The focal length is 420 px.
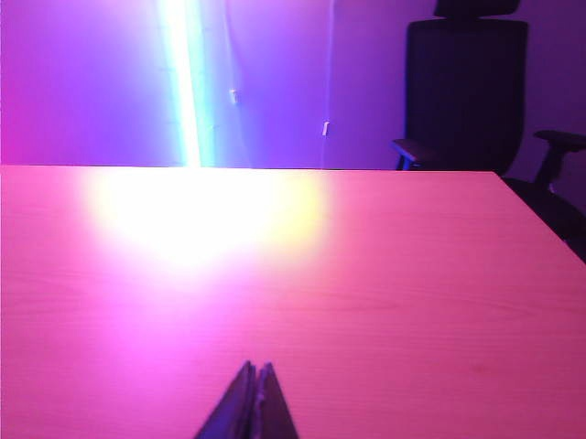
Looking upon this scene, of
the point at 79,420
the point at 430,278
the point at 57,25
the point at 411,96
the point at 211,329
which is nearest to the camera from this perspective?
the point at 79,420

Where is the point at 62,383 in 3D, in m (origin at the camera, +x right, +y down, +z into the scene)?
(-0.175, 0.123, 0.311)

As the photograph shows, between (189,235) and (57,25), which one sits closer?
(189,235)

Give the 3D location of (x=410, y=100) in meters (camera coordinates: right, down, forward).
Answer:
(0.388, -0.408, 1.442)

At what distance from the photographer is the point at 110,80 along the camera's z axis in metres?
1.867

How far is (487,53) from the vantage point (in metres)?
1.440

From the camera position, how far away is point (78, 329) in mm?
366

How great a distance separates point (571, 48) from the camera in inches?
66.19

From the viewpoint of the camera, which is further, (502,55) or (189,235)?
(502,55)

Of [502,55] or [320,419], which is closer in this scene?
[320,419]

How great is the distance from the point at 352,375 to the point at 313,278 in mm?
132

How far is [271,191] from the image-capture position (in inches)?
25.91

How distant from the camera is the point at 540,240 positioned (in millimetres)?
503

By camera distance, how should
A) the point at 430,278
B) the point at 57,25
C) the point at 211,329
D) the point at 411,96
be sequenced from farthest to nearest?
the point at 57,25, the point at 411,96, the point at 430,278, the point at 211,329

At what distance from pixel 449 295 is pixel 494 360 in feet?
0.278

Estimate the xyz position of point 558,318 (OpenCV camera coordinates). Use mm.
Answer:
(233, 90, 374)

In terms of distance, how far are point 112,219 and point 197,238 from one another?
140 millimetres

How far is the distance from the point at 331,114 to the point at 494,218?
4.507 ft

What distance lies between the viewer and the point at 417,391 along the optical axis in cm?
30.2

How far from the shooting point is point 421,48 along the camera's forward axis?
1.402 m

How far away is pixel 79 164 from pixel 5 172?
139.9 centimetres

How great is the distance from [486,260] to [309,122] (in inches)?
59.12

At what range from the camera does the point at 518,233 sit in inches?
20.51
